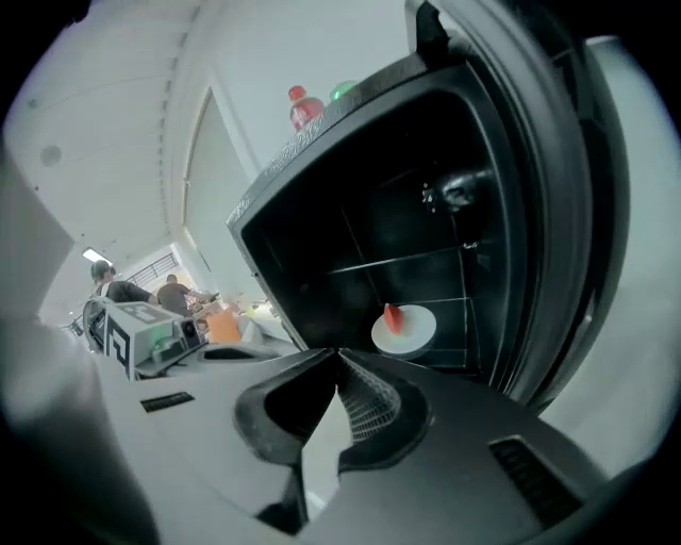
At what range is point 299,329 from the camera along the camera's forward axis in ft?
0.929

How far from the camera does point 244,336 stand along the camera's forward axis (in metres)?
1.662

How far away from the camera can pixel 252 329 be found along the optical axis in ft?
5.546

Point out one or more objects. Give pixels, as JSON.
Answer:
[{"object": "plate", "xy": [405, 330]}]
